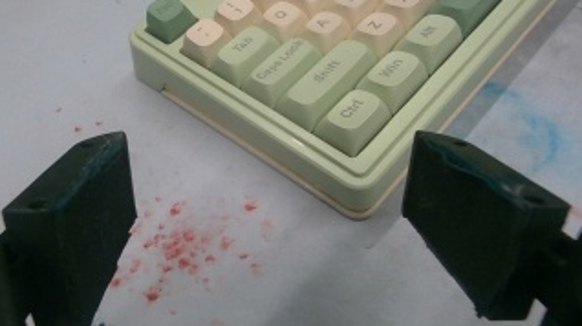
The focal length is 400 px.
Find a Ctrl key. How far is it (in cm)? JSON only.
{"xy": [357, 116], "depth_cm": 13.6}
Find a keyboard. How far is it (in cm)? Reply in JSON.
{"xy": [324, 59], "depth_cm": 15.3}
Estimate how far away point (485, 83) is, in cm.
16.6
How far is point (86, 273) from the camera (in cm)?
8.1
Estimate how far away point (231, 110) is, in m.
0.160
